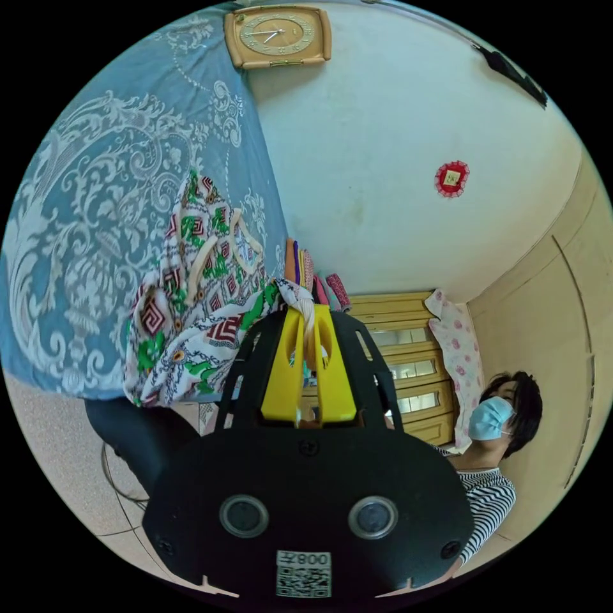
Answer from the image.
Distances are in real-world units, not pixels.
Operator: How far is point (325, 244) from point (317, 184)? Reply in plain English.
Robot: They're about 24.7 in apart.
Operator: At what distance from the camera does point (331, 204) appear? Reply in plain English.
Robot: Looks like 47.5 in.
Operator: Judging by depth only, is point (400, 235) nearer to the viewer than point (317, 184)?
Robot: nope
